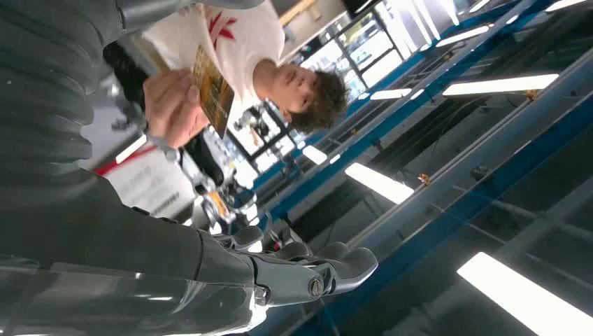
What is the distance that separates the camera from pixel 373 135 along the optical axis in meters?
4.94

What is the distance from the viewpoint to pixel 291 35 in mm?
3049

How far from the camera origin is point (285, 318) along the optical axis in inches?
101.31

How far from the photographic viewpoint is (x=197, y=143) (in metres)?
2.07

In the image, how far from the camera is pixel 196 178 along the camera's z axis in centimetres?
195.5
